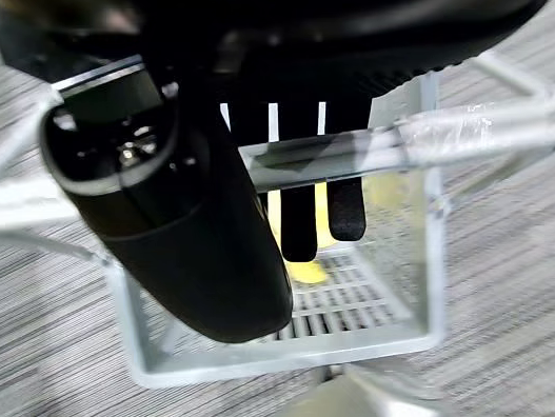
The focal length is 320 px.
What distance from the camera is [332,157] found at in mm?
106

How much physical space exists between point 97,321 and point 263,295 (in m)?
0.726

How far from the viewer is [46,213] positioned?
16.1 cm

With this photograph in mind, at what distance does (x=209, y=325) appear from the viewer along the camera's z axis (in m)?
0.072

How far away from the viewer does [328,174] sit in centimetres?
10.5

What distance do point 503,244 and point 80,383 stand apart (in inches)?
33.50

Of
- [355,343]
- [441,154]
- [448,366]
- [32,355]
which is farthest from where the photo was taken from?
[32,355]

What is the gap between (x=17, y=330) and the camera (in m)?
0.676

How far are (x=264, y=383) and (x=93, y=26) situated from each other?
2.118 ft

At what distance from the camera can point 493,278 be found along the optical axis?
57.1 cm

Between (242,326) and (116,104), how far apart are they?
5.3 centimetres

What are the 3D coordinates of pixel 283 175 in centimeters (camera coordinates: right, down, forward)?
(0.2, -1.1, 10.5)

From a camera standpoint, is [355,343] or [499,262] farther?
[499,262]

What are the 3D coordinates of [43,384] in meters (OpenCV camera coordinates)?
(-0.474, 0.357, 0.642)

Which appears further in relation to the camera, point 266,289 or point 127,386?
point 127,386

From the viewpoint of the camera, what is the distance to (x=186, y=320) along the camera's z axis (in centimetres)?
7.1

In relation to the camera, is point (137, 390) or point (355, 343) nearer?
point (355, 343)

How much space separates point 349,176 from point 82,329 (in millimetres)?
743

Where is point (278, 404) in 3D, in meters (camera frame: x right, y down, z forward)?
(0.001, 0.352, 0.577)

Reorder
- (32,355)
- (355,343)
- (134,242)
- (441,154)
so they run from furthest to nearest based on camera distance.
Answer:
(32,355), (355,343), (441,154), (134,242)

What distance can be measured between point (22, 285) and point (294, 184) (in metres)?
0.840

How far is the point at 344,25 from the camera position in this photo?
5.1 centimetres

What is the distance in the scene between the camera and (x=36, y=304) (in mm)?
684
